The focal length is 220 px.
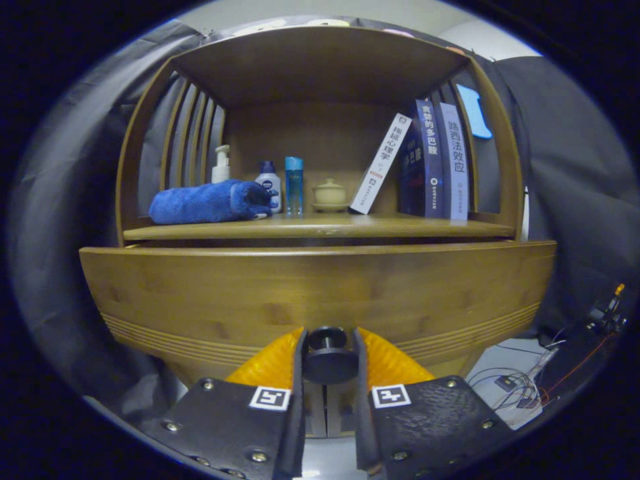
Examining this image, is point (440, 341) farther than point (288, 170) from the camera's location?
No

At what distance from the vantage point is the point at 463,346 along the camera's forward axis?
146mm

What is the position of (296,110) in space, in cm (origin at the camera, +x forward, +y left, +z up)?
(51.5, 7.3, 42.3)

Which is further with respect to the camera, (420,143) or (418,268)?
(420,143)

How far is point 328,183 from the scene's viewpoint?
1.548ft

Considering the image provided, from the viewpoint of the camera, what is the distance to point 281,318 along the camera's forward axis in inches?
5.50

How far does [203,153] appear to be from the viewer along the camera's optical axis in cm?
41.0

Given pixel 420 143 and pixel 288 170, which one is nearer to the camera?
pixel 420 143

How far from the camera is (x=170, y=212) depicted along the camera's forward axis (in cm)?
25.4

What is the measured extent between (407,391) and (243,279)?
0.388 ft

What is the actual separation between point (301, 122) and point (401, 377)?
0.638 metres

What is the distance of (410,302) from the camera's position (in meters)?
0.138

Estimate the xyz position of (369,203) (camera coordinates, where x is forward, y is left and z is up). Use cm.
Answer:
(39.0, -9.1, 7.9)

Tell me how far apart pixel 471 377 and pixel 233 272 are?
862 millimetres

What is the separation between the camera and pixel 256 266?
5.24 inches

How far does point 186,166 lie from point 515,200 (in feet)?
1.853

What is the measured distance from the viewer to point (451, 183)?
30.5 centimetres
